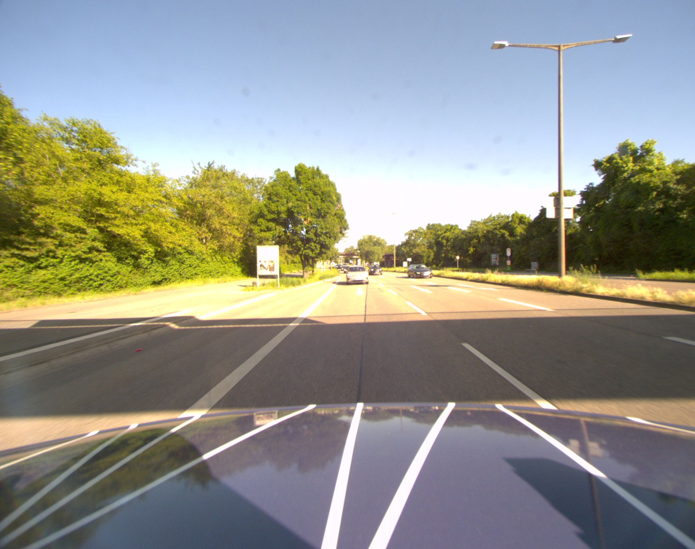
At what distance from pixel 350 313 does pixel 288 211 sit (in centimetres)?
1898

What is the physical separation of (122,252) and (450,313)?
17.8m

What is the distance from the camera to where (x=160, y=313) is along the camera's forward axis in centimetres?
1006

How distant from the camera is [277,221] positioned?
87.9 ft

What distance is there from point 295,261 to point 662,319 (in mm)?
70893

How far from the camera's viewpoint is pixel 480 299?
36.0 feet

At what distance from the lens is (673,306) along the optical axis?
24.4 feet

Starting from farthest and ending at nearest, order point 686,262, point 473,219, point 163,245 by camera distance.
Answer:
point 473,219 > point 686,262 > point 163,245

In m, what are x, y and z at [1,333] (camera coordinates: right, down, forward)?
(-8.89, 1.51, 7.46)

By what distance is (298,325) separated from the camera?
25.7 ft

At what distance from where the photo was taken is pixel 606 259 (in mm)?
29469

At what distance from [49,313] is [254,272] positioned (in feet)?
82.0

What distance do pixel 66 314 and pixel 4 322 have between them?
1351 millimetres

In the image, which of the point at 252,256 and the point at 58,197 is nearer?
the point at 58,197

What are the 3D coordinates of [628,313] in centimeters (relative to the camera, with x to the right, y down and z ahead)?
(782, 108, 716)

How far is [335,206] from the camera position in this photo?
2786 cm

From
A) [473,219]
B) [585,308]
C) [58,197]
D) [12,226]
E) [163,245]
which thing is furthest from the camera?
[473,219]

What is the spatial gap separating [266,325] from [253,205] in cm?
2144

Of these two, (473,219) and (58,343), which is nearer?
(58,343)

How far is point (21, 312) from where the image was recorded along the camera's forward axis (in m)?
10.1

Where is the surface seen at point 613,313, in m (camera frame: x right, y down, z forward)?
(7.53, 1.10, 7.31)

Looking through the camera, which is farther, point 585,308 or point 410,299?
point 410,299

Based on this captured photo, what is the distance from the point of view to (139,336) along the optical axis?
671 cm
